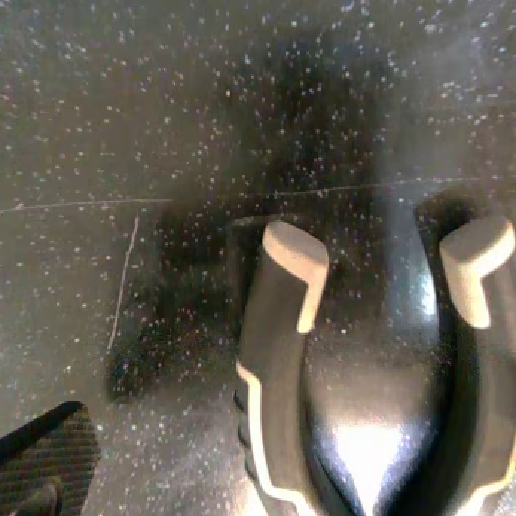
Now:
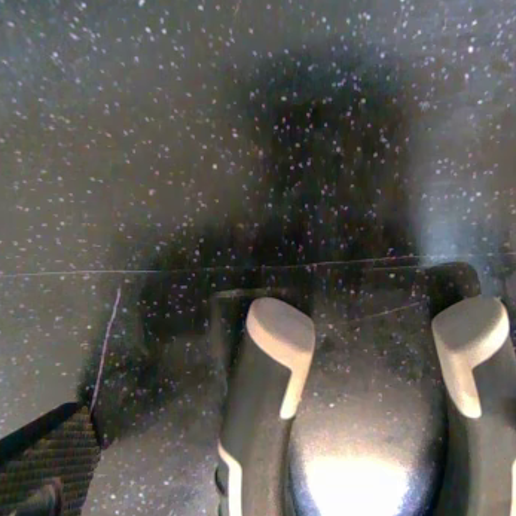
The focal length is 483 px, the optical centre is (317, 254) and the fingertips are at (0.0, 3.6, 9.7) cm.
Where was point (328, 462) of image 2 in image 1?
[341, 388]
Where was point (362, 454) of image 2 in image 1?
[373, 379]
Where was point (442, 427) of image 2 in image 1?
[450, 350]
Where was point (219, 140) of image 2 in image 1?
[232, 66]
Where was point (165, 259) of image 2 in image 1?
[181, 187]
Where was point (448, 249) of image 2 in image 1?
[454, 172]
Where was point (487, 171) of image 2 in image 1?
[491, 94]
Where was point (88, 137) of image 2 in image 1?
[104, 66]
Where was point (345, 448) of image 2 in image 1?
[357, 374]
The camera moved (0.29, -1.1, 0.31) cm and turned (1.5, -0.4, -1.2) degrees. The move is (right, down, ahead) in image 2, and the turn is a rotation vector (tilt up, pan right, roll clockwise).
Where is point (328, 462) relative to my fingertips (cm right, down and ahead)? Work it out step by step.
Match in image 1: (341, 388)
Lens distortion: small
Corrected for the turn = (341, 388) rotated by (-1.5, 0.4, 1.2) degrees = (342, 402)
Parallax in y = 402 - 462 = -60 px
Pixels from centre = 402 - 254 = 148 px
Depth = (focal length × move down - pixels from centre × move ahead) / parallax = (483 × (-1.1) - 148 × 0.31) / (-60) = (-531.3 - 45.88) / (-60) = -577.18 / (-60) = 9.6 cm
Right of the camera = (x - centre x) × depth / focal length = (328 - 317) × 9.6 / 483 = 0.2 cm
Down from the camera = (y - centre y) × depth / focal length = (462 - 254) × 9.6 / 483 = 4.1 cm
From the fingertips = (right, down, depth) - fingertips = (0.2, 4.1, 9.6) - (0.0, 3.6, 9.7) = (0.2, 0.5, -0.1) cm
Between the fingers? yes
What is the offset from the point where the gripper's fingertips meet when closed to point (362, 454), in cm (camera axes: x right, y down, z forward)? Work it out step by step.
Match in image 1: (373, 379)
Lens distortion: small
Corrected for the turn = (373, 379) rotated by (-1.5, 0.4, 1.2) degrees = (374, 394)
Parallax in y = 394 - 454 = -60 px
Pixels from centre = 394 - 254 = 140 px
Depth = (focal length × move down - pixels from centre × move ahead) / parallax = (483 × (-1.1) - 140 × 0.31) / (-60) = (-531.3 - 43.4) / (-60) = -574.7 / (-60) = 9.6 cm
Right of the camera = (x - centre x) × depth / focal length = (362 - 317) × 9.6 / 483 = 0.9 cm
Down from the camera = (y - centre y) × depth / focal length = (454 - 254) × 9.6 / 483 = 4.0 cm
From the fingertips = (right, down, depth) - fingertips = (0.9, 4.0, 9.6) - (0.0, 3.6, 9.7) = (0.9, 0.4, -0.1) cm
Between the fingers? yes
